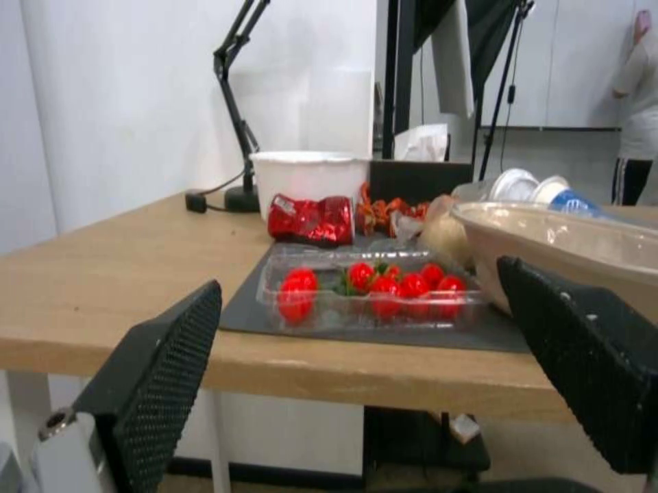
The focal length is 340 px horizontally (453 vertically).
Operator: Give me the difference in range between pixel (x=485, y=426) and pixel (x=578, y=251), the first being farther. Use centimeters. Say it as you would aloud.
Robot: one hundred centimetres
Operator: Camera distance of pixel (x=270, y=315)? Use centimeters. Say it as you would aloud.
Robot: twenty-six centimetres
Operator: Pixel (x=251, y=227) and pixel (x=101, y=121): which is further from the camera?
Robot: pixel (x=101, y=121)
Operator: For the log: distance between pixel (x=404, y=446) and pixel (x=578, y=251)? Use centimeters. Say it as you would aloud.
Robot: ninety-three centimetres
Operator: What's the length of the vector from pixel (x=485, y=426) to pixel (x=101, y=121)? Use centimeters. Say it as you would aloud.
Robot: one hundred fifty-two centimetres
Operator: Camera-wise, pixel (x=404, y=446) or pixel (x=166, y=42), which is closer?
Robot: pixel (x=166, y=42)
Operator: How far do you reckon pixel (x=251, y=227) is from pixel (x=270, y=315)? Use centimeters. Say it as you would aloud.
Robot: thirty-three centimetres
